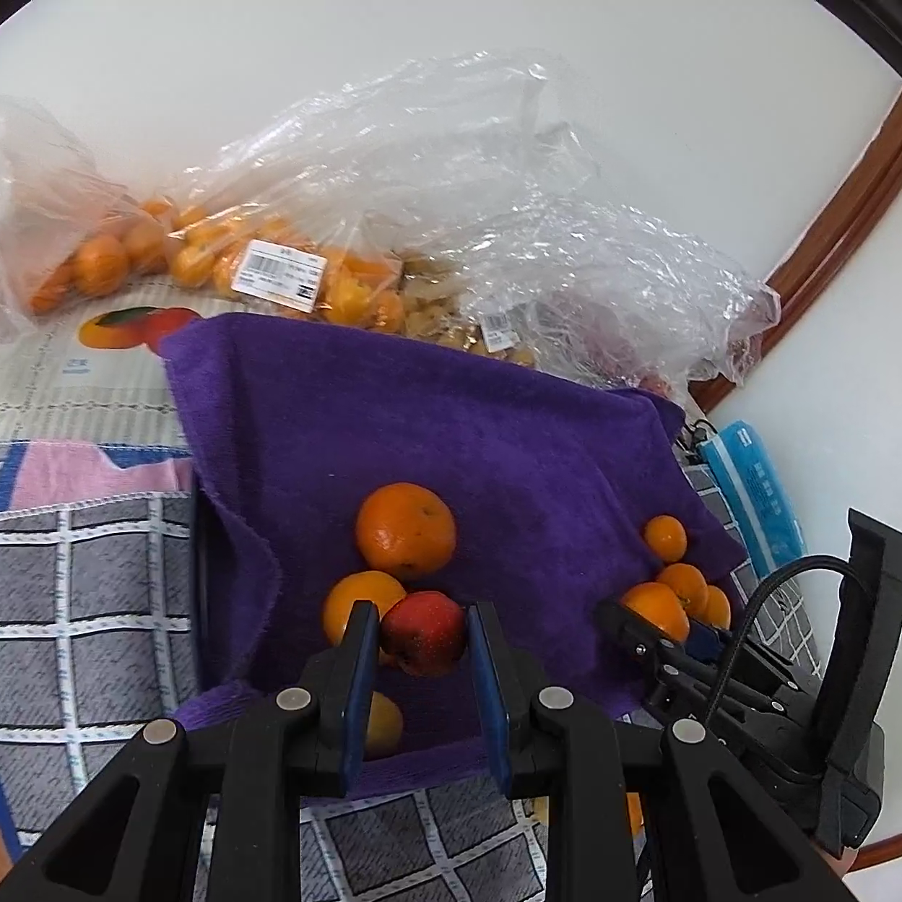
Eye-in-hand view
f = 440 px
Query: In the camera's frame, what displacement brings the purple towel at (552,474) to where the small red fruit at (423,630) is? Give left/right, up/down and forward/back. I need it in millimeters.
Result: Left by 83 millimeters, then down by 52 millimeters, then back by 161 millimeters
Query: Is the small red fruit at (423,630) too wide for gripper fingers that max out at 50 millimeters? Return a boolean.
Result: False
